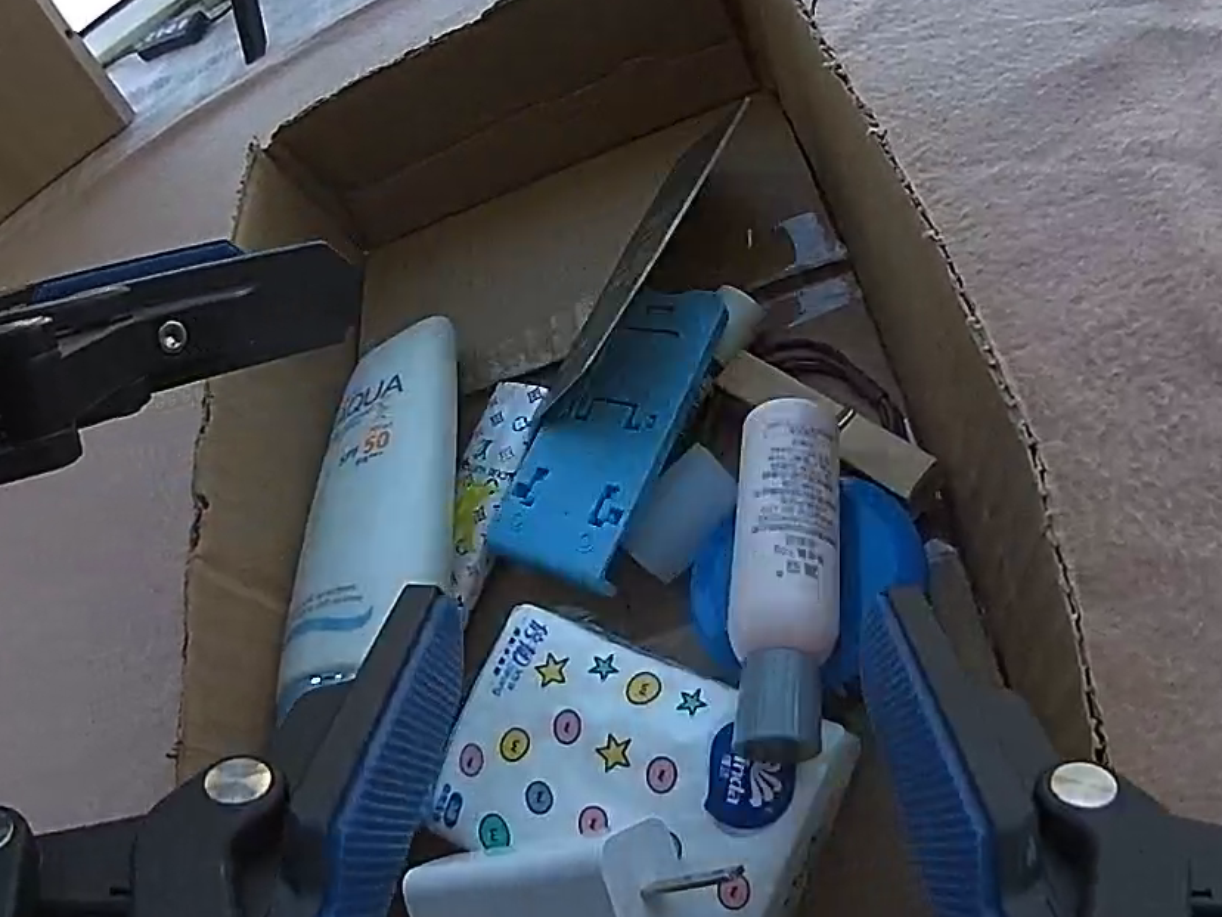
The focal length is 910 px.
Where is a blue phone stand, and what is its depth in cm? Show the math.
Pixel: (614, 431)
Opposite edges: (541, 570), (680, 292)
Apparent span = √((680 − 541)² + (570 − 292)²) = 311 px
Physical span ≈ 7.7 cm
Depth = focal length × physical span ÷ apparent span = 910 × 7.7 ÷ 311 = 22.5 cm
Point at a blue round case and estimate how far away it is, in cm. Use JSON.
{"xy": [874, 551], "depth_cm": 17.6}
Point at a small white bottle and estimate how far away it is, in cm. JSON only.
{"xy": [782, 539], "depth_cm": 17.0}
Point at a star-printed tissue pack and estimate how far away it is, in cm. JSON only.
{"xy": [608, 724], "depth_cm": 16.2}
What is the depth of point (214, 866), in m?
0.062
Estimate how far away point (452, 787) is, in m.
0.167
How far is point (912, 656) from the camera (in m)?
0.097
